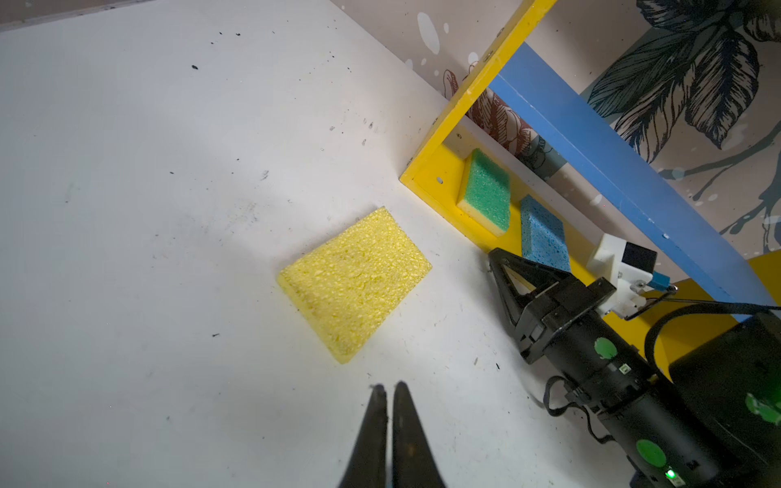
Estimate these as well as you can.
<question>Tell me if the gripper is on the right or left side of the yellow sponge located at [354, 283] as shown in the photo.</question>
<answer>right</answer>
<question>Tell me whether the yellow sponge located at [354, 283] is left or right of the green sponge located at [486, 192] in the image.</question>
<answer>left</answer>
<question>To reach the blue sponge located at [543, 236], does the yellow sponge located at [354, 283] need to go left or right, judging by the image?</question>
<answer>right</answer>
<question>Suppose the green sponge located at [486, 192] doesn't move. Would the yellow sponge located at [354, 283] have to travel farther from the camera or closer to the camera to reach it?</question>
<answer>farther</answer>
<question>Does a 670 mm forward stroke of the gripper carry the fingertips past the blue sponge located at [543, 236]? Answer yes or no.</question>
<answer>yes</answer>
